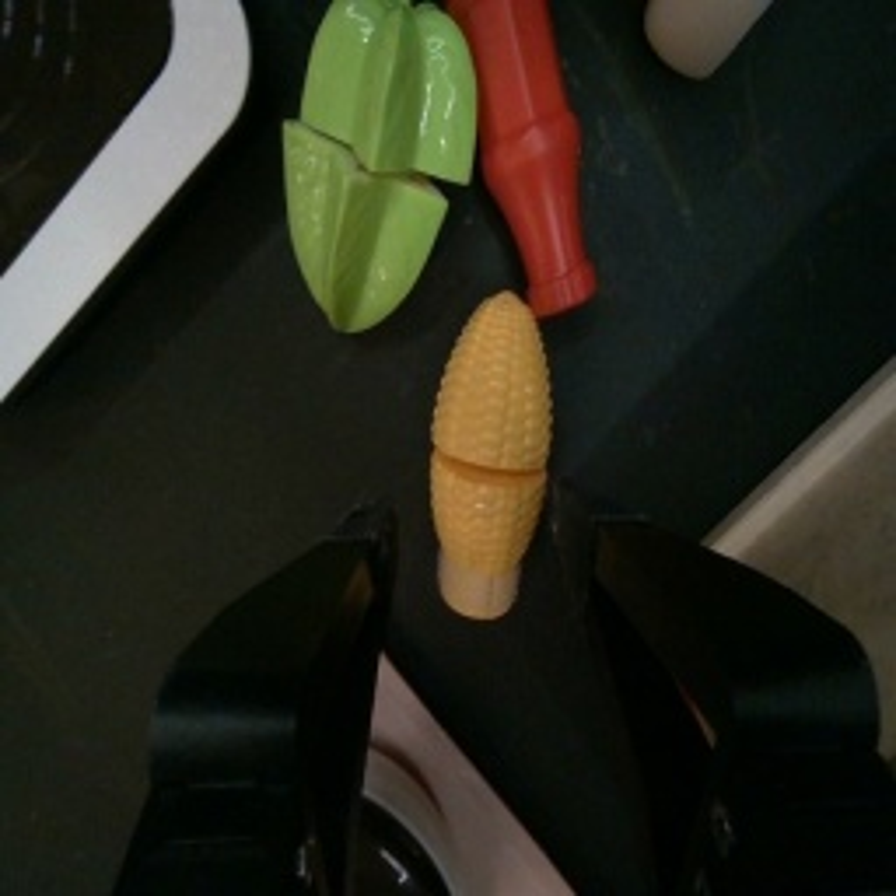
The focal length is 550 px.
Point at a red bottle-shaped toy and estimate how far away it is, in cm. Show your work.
Pixel: (530, 138)
Opposite edges: (485, 161), (580, 141)
Size in the image = sqrt((580 - 485)^2 + (161 - 141)^2) = 97 px
True size ≈ 2.8 cm
Distance = focal length * true size / size in the image = 550 * 2.8 / 97 = 15.9 cm
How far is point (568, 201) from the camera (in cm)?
16.4
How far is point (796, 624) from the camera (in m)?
0.077
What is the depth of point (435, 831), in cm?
21.1
